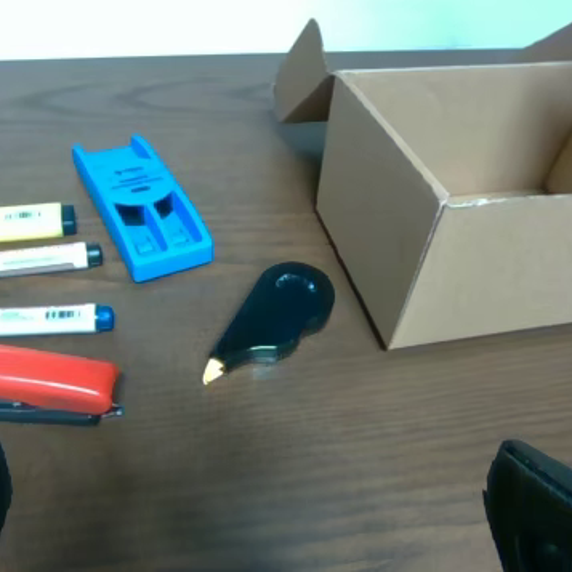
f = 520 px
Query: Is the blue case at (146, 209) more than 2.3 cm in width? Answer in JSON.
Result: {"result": true}
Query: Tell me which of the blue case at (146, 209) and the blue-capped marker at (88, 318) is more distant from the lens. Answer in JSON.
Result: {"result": "blue case"}
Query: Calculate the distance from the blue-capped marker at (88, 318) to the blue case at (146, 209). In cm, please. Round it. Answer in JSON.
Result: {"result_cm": 9}
